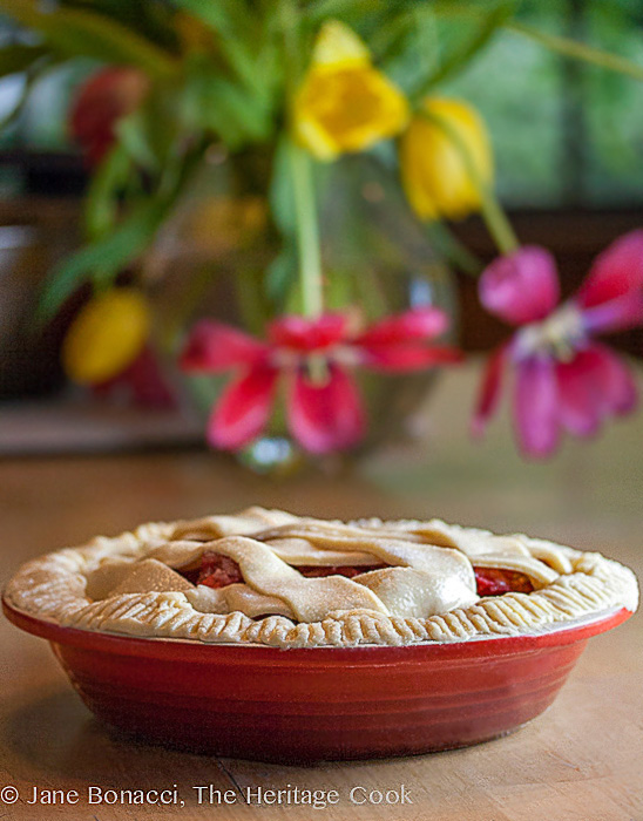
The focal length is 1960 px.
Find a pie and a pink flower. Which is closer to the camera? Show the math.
Pie: pixel (320, 582), depth ≈ 69.2 cm
Pink flower: pixel (298, 368), depth ≈ 111.7 cm
Compare the depths: 69.2 < 111.7
Closer: pie
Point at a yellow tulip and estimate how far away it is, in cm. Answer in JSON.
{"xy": [345, 97], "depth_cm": 109.7}
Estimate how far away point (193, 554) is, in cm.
71.9
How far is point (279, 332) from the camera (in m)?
1.076
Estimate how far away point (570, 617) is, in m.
0.694
